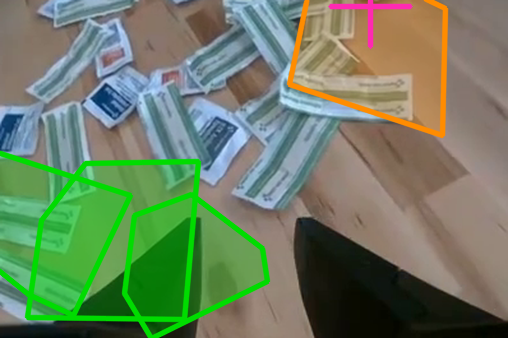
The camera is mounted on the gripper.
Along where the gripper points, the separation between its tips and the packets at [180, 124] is 19 cm.
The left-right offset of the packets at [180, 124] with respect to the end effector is 4 cm left.
